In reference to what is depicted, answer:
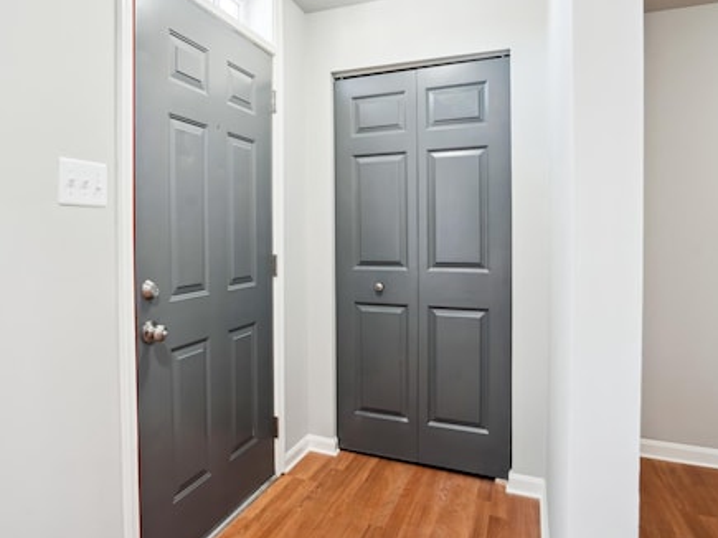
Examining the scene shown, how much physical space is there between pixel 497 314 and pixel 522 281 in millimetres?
199

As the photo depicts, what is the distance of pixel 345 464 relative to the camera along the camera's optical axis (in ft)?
8.18

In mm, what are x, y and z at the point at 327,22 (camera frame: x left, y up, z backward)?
(180, 1359, -2484)

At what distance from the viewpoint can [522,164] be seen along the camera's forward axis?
223cm

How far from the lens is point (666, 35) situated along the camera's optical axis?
8.28ft

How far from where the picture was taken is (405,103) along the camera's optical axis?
2.39m

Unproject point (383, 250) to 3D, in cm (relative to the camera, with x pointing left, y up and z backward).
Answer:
(-12, 11, -249)

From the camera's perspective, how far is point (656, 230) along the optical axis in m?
2.60

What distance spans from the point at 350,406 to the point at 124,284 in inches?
62.5

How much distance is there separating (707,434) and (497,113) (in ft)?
6.50

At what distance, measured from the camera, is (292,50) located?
7.73ft

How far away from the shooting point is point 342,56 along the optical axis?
2.46 meters

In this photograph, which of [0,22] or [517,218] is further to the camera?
[517,218]

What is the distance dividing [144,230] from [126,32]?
60 centimetres

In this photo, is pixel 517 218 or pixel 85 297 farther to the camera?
pixel 517 218

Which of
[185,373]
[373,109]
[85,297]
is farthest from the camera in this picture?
[373,109]

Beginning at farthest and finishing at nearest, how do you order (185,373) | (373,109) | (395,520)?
(373,109) → (395,520) → (185,373)

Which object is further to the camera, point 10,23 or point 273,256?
point 273,256

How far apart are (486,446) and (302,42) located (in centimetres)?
230

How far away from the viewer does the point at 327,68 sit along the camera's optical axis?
2489 mm

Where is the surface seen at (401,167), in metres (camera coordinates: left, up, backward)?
(-0.21, 0.53, -2.42)

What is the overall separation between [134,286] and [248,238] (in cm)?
70

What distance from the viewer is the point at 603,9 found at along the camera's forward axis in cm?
81
